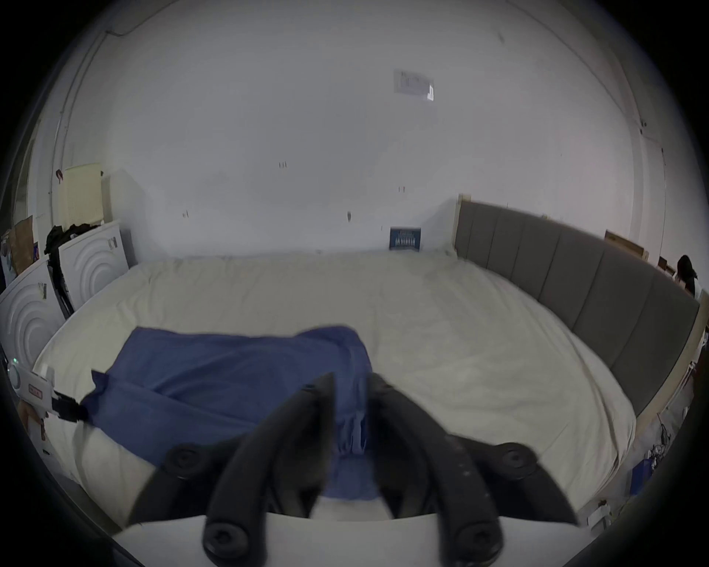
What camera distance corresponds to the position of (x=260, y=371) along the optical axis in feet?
1.10

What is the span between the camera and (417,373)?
0.36m

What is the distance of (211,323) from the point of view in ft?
1.53

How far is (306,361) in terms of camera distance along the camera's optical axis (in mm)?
362

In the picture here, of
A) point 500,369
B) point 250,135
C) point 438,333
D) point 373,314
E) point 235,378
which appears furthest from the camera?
point 250,135

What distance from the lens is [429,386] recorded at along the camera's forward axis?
32.9 cm

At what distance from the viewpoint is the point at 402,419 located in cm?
6.3

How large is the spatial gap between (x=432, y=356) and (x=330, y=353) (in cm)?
20.5

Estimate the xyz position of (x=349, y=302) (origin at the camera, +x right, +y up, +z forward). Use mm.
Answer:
(-14, -50, 585)

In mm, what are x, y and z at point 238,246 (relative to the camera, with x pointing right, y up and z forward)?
(-651, 211, 1052)

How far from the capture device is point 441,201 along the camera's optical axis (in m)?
1.04

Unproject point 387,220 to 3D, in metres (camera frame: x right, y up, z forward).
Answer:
(0.173, 0.337, 1.074)

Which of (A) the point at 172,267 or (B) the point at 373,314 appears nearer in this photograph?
(B) the point at 373,314

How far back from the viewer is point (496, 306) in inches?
21.08

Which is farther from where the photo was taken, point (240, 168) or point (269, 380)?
point (240, 168)

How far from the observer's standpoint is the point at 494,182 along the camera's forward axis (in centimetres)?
99.9

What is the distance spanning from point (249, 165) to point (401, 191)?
0.81 m

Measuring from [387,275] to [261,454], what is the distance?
0.74 meters

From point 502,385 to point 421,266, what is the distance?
597mm

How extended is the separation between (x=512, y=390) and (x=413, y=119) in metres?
1.19

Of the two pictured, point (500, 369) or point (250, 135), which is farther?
point (250, 135)

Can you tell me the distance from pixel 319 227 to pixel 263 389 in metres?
0.89

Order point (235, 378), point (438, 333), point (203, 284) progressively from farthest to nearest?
1. point (203, 284)
2. point (438, 333)
3. point (235, 378)
